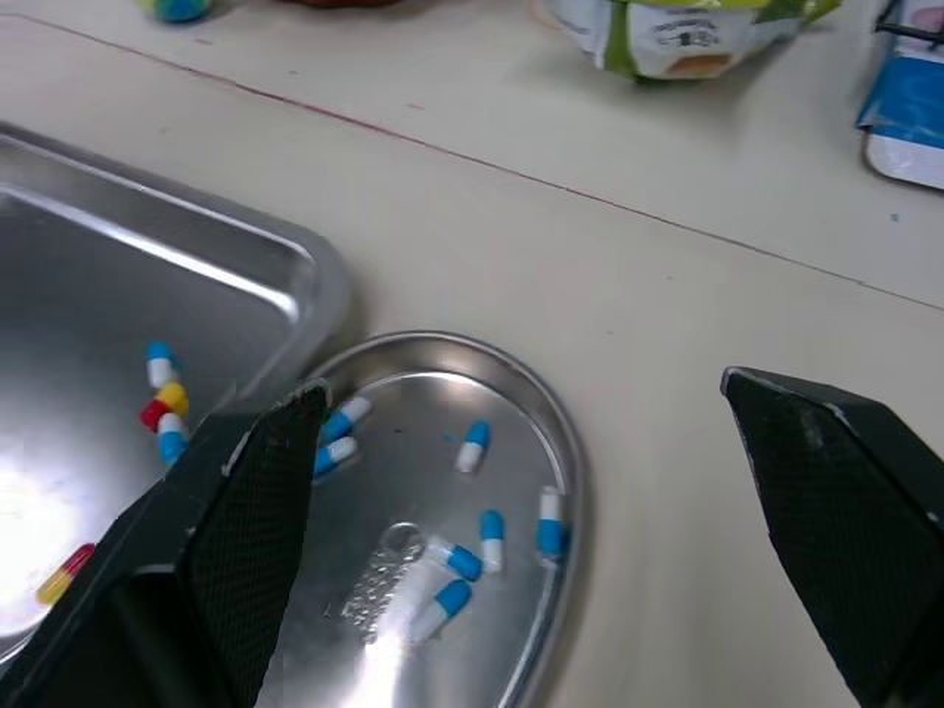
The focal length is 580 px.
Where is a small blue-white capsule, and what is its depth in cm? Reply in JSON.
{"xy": [474, 449], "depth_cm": 20.6}
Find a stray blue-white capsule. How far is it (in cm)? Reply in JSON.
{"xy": [342, 421], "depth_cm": 21.1}
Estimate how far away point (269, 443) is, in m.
0.076
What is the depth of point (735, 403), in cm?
10.2
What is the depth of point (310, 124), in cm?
34.3
